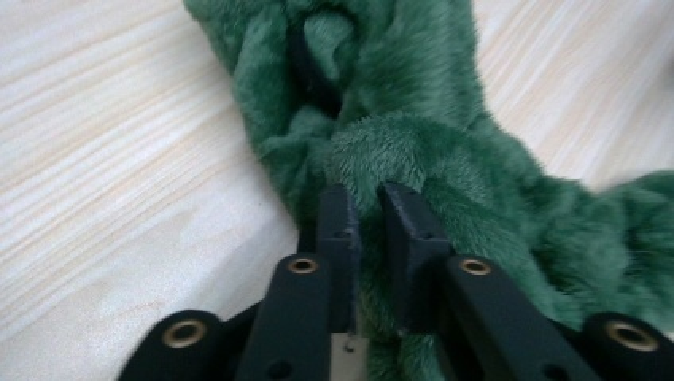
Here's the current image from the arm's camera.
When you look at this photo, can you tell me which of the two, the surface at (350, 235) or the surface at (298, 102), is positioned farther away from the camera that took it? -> surface at (298, 102)
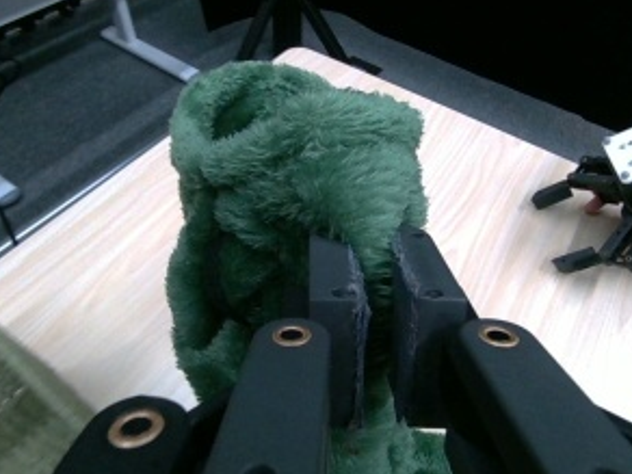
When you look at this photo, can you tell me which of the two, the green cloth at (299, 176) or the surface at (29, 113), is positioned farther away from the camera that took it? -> surface at (29, 113)
